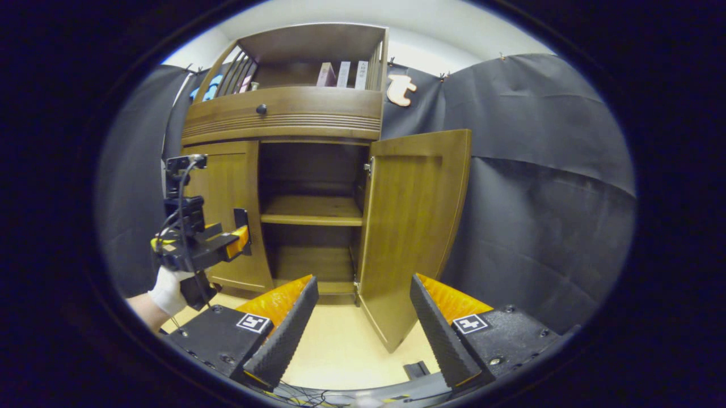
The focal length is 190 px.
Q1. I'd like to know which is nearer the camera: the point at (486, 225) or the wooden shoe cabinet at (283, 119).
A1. It's the wooden shoe cabinet at (283, 119).

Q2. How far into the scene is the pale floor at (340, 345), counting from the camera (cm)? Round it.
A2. I'd estimate 40cm.

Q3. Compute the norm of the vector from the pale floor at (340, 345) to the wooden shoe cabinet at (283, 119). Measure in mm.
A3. About 730mm.

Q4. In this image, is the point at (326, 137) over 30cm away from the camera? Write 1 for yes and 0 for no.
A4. 1

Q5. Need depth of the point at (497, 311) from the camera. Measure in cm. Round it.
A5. That's 6cm.

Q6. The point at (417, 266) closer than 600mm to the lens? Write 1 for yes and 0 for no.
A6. 1

